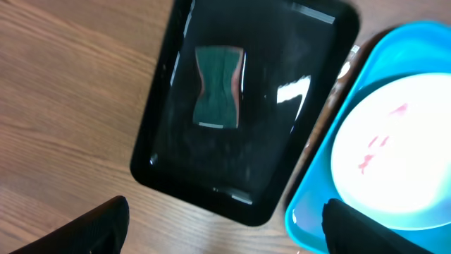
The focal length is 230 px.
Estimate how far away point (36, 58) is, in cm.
30.9
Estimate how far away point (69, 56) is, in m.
0.303
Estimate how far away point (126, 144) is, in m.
0.323
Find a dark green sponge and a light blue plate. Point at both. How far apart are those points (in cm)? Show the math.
Dark green sponge: at (220, 59), depth ≈ 25.2 cm
Light blue plate: at (412, 51), depth ≈ 25.5 cm
Difference in the image plane ≈ 21.7 cm
Depth difference = 25.5 - 25.2 = 0.3 cm
Total distance = sqrt(difference in the image plane^2 + depth difference^2) = sqrt(21.7^2 + 0.3^2) = 21.7 cm
